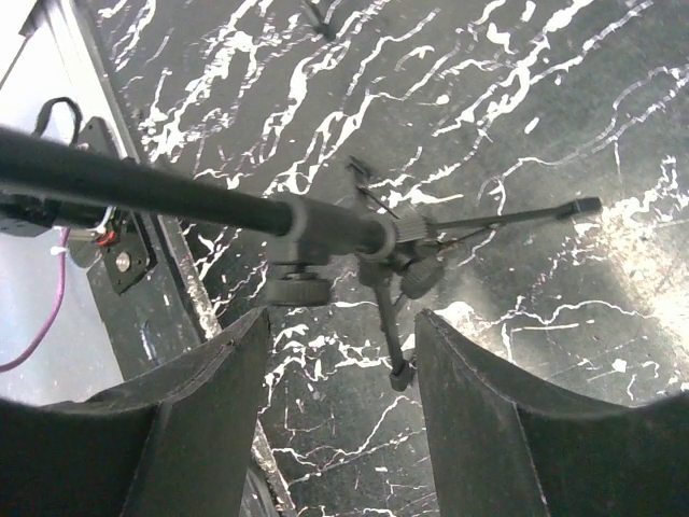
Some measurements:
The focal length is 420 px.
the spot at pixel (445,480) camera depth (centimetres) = 10.4
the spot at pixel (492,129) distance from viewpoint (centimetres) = 26.0
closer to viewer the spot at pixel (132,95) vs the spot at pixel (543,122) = spot at pixel (543,122)
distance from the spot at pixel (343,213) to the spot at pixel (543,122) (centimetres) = 16.4
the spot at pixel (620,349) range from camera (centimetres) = 22.5
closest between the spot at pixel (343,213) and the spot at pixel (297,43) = spot at pixel (343,213)
